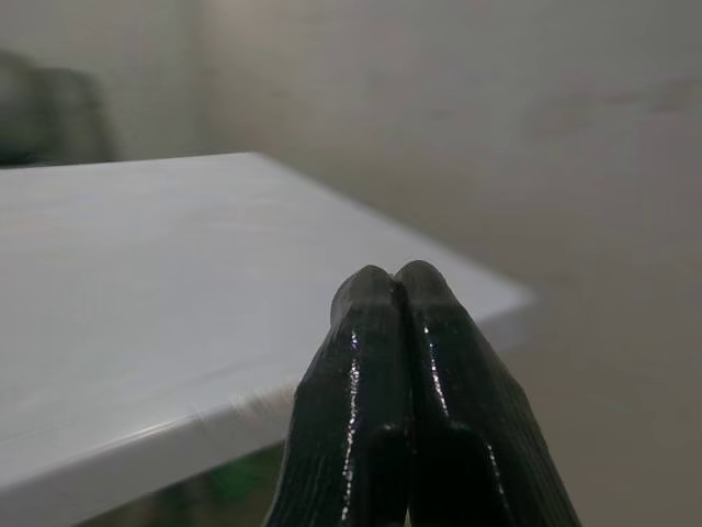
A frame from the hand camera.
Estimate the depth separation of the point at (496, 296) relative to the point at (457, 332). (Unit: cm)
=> 30.9 centimeters
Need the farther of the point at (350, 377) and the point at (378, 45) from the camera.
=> The point at (378, 45)
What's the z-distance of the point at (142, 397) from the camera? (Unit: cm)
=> 25.5 centimeters
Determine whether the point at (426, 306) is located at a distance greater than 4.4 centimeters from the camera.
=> Yes
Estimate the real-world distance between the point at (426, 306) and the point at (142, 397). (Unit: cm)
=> 23.4 centimeters
